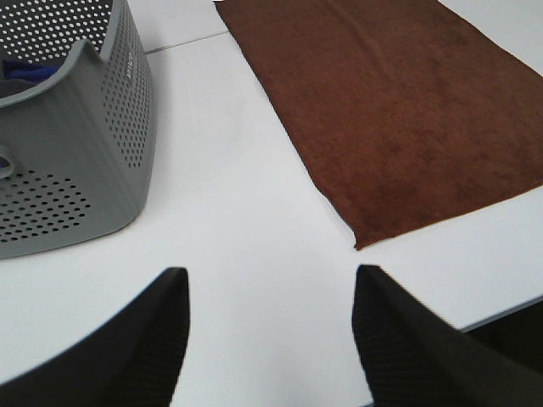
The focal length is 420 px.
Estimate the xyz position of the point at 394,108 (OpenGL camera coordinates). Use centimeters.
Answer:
(15.8, 9.7, -53.2)

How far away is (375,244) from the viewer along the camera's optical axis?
412 mm

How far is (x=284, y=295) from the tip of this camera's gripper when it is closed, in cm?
27.8

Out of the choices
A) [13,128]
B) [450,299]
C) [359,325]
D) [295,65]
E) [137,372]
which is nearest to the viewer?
[137,372]

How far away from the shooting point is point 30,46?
2.089 feet

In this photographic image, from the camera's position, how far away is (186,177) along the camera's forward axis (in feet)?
1.644

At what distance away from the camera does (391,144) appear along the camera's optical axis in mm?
492

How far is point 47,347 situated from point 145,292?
35.5 centimetres

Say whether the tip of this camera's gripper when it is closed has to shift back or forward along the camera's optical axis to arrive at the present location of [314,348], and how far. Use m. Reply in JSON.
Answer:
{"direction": "forward", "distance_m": 0.234}

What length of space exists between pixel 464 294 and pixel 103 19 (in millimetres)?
606

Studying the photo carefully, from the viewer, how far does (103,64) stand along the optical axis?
39.2 cm

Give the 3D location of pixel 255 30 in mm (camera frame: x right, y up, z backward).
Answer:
(-23, 257, -698)

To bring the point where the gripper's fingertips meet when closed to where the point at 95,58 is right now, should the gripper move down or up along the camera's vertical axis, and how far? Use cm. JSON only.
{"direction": "up", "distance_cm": 14.4}

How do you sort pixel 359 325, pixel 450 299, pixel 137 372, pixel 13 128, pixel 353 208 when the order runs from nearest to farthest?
pixel 137 372
pixel 359 325
pixel 13 128
pixel 450 299
pixel 353 208

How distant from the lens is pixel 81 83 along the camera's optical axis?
13.51 inches

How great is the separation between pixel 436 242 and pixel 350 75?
0.912 ft

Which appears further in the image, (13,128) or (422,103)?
(422,103)

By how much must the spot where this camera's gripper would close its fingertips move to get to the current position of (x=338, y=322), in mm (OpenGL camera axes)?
(60, -89, -246)

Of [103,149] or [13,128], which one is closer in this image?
[13,128]

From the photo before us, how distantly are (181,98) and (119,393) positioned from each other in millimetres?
566

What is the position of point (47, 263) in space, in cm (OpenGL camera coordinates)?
(-23.4, -8.2, -44.4)

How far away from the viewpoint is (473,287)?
0.373m

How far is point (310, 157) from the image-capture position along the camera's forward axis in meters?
0.495

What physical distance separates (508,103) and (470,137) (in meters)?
0.081

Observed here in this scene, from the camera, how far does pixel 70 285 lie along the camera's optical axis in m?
0.423

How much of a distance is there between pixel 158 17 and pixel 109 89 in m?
0.419

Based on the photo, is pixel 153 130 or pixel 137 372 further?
pixel 153 130
